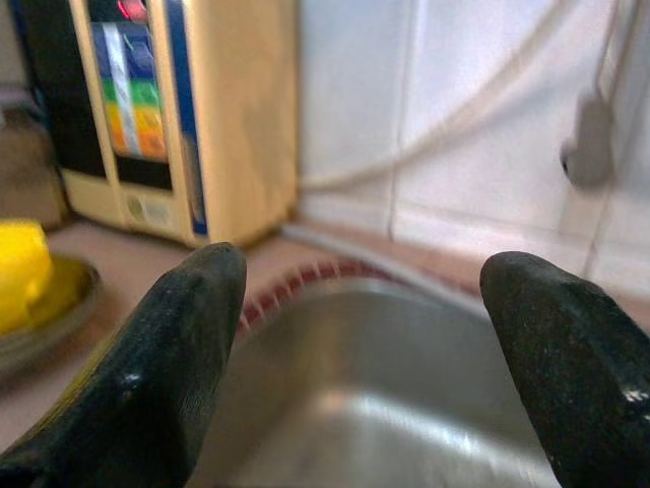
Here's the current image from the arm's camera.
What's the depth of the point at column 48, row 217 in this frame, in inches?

about 16.4 inches

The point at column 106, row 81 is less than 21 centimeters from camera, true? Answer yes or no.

no

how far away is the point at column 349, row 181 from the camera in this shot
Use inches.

about 17.8 inches

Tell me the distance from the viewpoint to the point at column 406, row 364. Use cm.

about 38.3 centimeters

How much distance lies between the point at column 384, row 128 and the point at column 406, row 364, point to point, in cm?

about 23.5 centimeters

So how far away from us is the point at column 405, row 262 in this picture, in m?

about 0.391 meters

